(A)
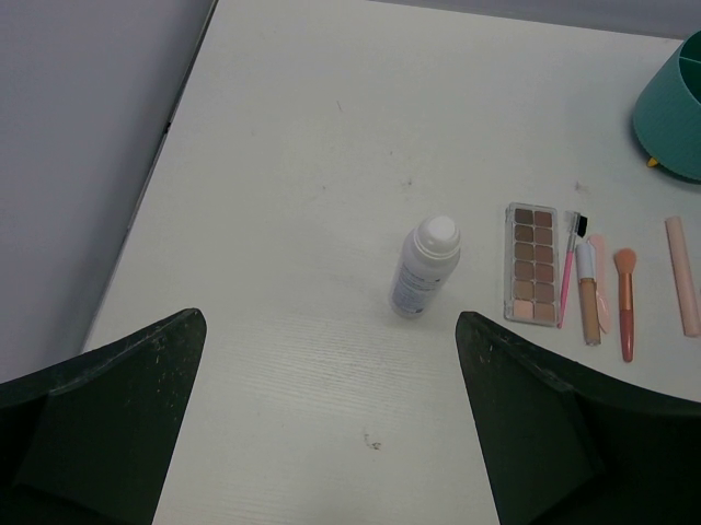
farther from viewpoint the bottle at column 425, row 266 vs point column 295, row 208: Point column 295, row 208.
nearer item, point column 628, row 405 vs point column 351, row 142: Point column 628, row 405.
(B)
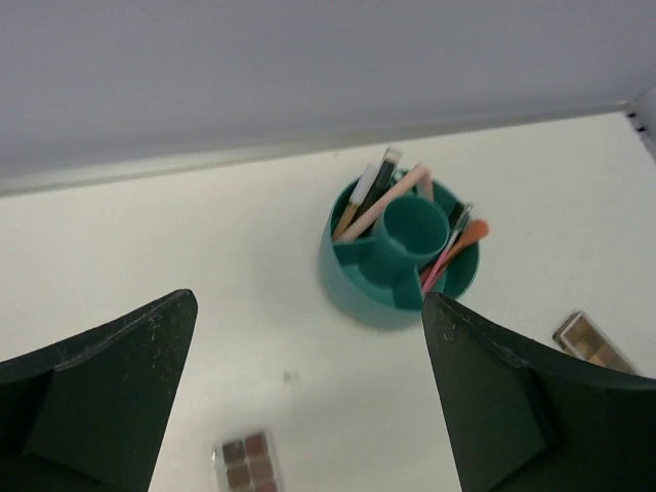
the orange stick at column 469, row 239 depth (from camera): 379 mm.
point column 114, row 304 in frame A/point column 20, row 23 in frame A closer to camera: Point column 20, row 23 in frame A.
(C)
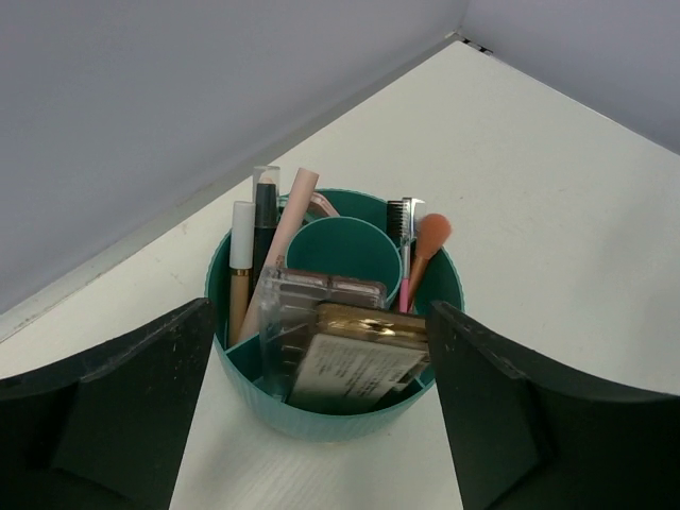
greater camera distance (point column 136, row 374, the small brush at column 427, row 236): The small brush at column 427, row 236.
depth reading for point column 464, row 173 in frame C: 445 mm.
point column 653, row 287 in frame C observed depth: 389 mm.
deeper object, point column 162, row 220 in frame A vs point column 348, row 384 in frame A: Point column 162, row 220 in frame A.
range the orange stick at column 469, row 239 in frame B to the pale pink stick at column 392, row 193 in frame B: 87 mm.
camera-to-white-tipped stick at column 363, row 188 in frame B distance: 382 mm.
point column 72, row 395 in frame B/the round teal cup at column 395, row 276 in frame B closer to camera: Point column 72, row 395 in frame B.
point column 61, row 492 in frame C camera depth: 72 mm.
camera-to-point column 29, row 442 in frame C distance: 62 mm.
